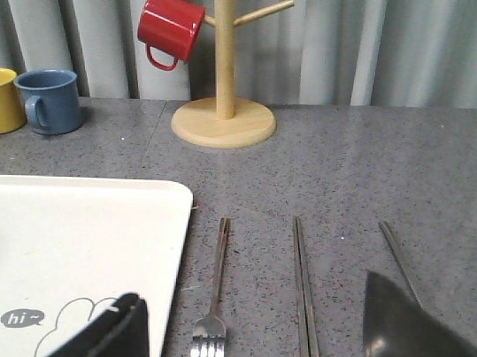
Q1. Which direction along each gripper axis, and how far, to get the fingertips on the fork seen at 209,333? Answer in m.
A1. Left: 0.034 meters / down: 0.128 meters / forward: 0.162 meters.

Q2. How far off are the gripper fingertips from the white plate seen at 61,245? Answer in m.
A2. 0.335 meters.

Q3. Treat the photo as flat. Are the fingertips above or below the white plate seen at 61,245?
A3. Below.

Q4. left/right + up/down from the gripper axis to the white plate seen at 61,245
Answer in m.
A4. Left: 0.178 meters / down: 0.107 meters.

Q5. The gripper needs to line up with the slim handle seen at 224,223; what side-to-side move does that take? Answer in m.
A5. Left: 0.031 meters.

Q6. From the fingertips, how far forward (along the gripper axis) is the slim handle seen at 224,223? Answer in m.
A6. 0.302 meters.

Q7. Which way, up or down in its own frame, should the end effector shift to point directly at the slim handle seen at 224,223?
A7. Down.

